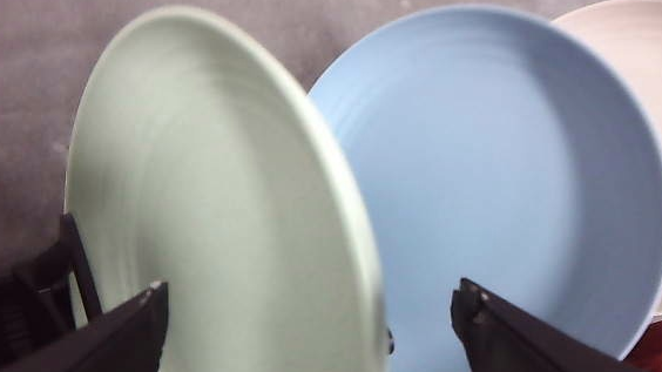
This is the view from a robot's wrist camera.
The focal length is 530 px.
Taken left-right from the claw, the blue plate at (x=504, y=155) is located ten centimetres right.
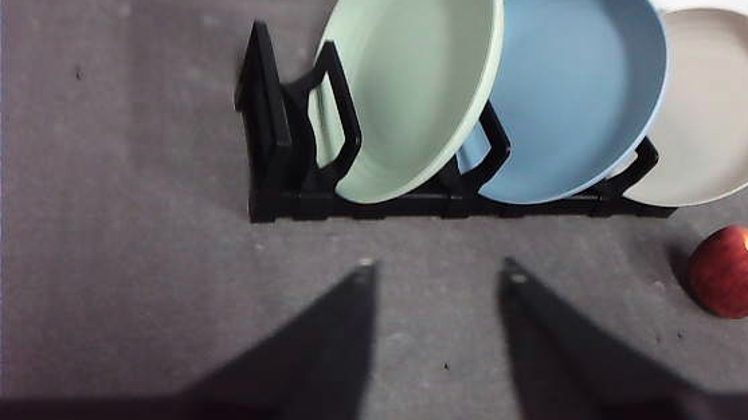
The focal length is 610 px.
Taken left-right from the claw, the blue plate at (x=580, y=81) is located eleven centimetres right.
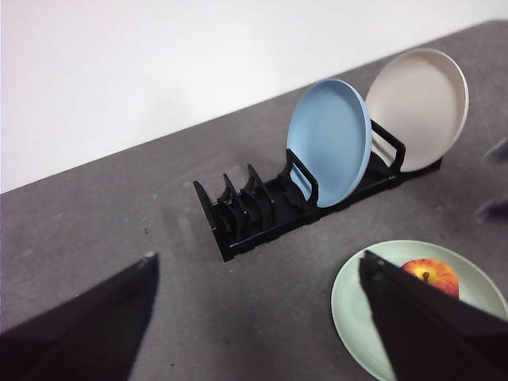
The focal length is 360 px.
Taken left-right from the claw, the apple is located twenty centimetres right.
